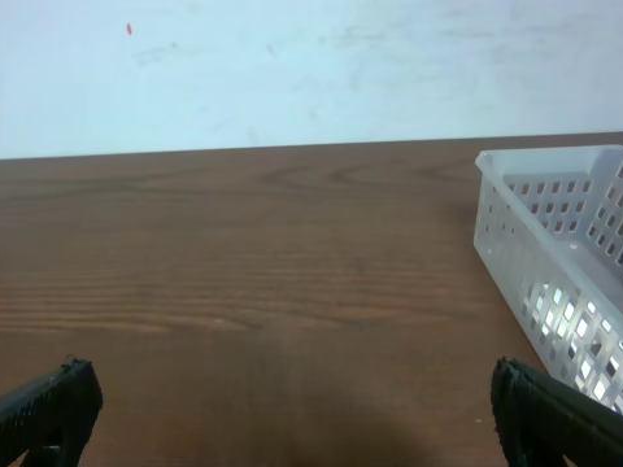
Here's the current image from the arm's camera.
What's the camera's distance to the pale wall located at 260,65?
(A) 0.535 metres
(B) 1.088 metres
A
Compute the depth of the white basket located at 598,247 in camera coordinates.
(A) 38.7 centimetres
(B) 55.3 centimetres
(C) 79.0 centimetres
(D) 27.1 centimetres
A
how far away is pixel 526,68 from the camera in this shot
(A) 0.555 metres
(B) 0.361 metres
A
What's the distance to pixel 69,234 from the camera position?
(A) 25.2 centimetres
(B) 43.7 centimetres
B
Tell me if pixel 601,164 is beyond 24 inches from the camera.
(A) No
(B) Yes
A
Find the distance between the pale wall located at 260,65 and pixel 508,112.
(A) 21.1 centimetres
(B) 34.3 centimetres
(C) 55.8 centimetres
B
